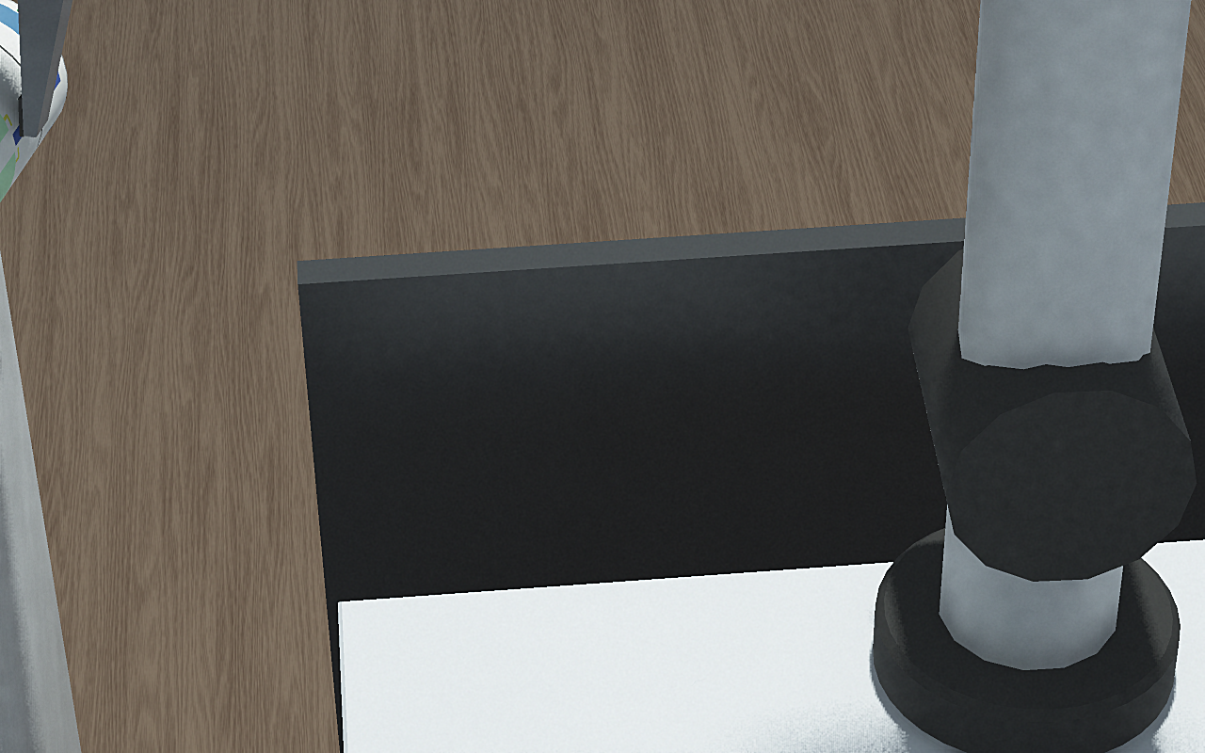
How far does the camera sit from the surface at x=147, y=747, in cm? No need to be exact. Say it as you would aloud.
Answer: two hundred fifty centimetres
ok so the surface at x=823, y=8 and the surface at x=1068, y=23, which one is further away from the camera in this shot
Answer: the surface at x=823, y=8
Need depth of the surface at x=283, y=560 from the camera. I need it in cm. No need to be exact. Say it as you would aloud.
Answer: two hundred sixty-seven centimetres
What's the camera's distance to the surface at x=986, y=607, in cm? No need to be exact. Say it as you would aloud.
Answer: one hundred forty-three centimetres
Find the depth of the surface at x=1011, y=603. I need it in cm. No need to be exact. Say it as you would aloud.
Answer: one hundred forty-two centimetres
